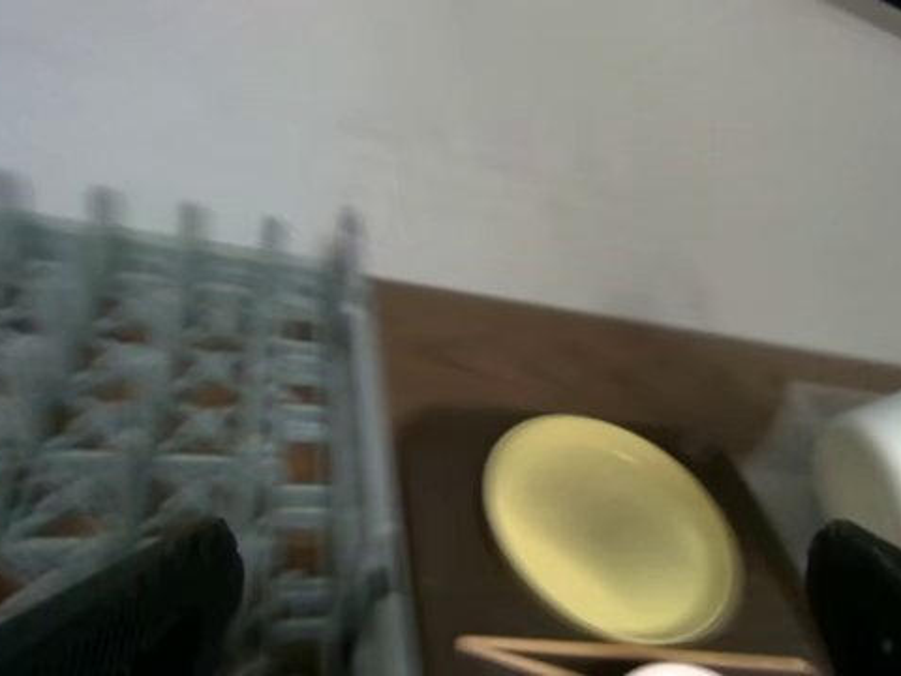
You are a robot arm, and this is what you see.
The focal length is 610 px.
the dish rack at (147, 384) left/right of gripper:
left
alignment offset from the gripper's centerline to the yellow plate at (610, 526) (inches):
2.7 to the right, 9.6 down
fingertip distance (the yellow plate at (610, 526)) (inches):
14.4
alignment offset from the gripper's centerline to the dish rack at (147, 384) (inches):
9.0 to the left, 4.6 down
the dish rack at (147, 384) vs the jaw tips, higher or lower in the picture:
higher
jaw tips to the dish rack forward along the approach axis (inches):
10.0
